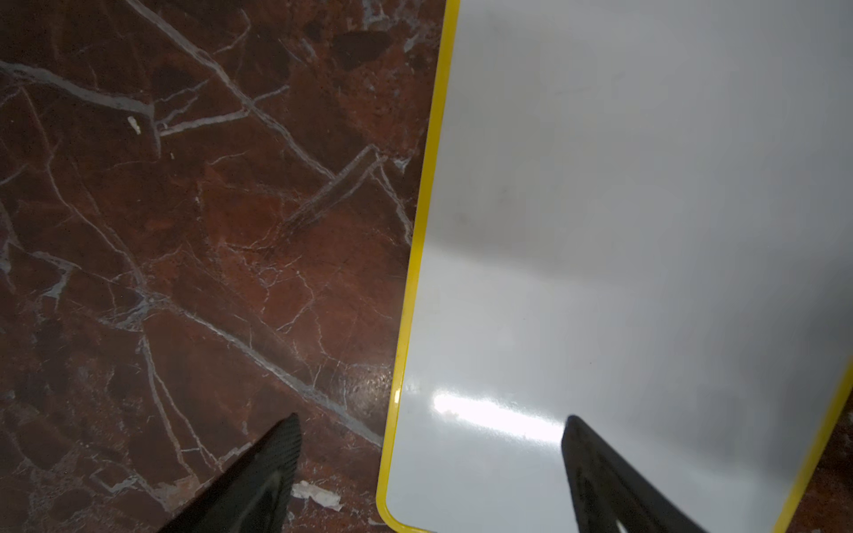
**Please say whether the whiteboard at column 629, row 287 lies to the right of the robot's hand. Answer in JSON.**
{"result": true}

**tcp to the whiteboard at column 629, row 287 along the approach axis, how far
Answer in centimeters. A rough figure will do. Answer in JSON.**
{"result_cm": 6}

